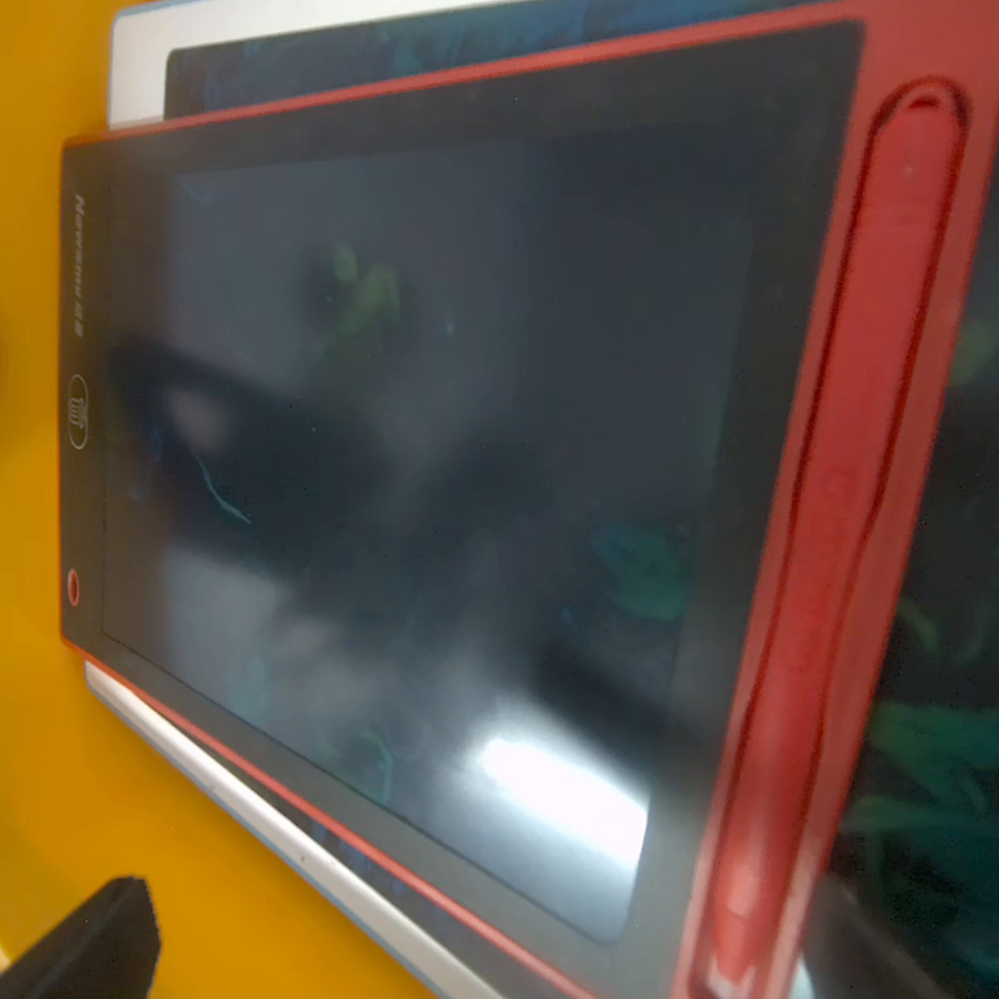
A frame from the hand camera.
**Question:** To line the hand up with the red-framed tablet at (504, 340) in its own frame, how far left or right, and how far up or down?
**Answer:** right by 0.1 inches; up by 2.5 inches

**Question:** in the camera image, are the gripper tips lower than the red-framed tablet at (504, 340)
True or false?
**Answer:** true

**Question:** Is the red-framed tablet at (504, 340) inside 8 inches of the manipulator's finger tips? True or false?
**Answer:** true

